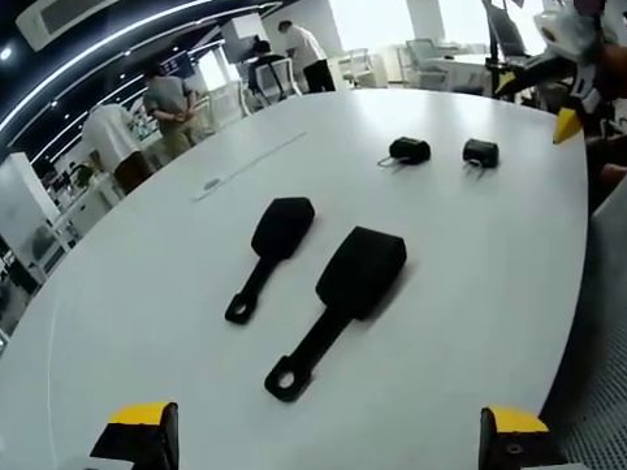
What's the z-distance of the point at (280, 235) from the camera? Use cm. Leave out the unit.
29.3
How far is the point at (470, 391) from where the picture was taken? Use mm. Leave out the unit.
142
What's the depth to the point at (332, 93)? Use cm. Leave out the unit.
97.6
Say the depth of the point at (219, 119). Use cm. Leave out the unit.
278.0
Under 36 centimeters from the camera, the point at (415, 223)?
yep
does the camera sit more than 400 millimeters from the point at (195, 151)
yep
